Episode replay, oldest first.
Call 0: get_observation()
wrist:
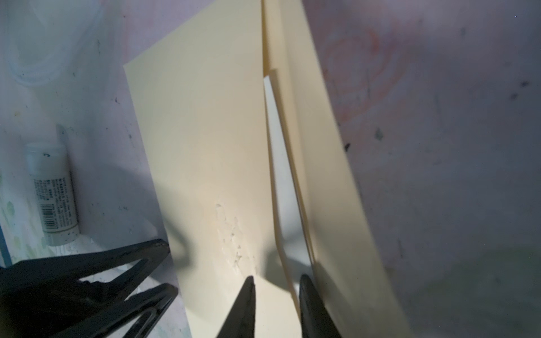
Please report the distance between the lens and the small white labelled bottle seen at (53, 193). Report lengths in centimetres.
Maybe 18.4 centimeters.
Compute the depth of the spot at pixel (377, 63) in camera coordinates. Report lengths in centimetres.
Depth: 6.8 centimeters.
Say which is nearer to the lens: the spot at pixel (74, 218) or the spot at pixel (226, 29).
The spot at pixel (226, 29) is closer to the camera.
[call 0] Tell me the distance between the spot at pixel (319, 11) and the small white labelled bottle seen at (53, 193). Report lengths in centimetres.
Roughly 26.7 centimeters.
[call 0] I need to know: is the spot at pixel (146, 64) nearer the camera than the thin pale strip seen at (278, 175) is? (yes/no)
No
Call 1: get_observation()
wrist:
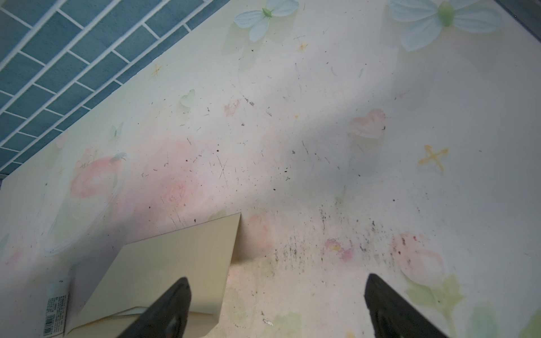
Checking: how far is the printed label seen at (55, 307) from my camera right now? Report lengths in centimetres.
I'd estimate 31.4 centimeters.
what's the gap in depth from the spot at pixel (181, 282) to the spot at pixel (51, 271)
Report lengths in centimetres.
The gap is 28.6 centimeters.
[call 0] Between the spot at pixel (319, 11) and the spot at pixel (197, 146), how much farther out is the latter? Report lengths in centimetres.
About 3.8 centimeters further away.
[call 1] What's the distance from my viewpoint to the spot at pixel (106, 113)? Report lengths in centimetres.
It's about 43.9 centimeters away.
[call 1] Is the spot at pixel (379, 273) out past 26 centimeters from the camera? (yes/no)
No
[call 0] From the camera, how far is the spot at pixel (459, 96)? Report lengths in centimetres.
Looks like 6.0 centimeters.
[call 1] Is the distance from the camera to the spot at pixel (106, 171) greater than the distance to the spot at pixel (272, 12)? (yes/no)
Yes
